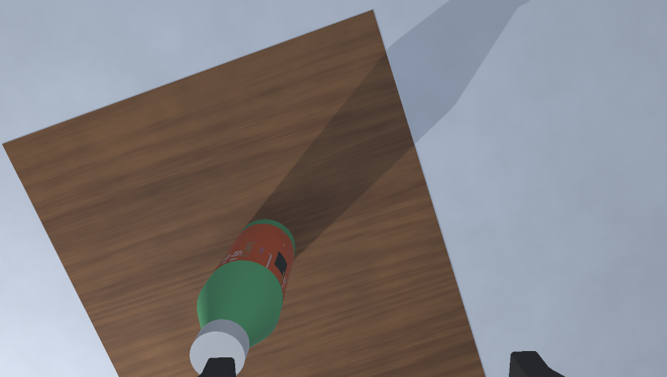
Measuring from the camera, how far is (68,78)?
373mm

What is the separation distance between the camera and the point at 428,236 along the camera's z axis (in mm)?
403

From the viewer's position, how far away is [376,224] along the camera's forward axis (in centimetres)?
40.0

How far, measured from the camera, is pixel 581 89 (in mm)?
378

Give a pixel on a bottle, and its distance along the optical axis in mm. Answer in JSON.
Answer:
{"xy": [244, 294], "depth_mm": 263}

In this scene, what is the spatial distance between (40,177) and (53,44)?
4.73 inches

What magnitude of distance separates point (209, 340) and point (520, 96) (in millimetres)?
321

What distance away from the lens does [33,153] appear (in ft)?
1.264

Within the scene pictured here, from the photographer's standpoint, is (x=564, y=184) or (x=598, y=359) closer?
(x=564, y=184)

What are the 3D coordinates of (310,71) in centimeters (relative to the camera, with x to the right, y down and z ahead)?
(-2.0, -10.2, 37.2)

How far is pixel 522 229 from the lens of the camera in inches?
15.87

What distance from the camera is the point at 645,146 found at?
38.8 cm

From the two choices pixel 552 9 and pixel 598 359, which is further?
pixel 598 359

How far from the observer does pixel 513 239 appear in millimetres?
405

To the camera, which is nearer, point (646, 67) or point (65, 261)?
point (646, 67)

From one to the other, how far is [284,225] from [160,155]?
0.129 metres

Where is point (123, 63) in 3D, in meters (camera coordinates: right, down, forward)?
(-0.183, -0.109, 0.371)

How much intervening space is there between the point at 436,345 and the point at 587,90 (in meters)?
0.278
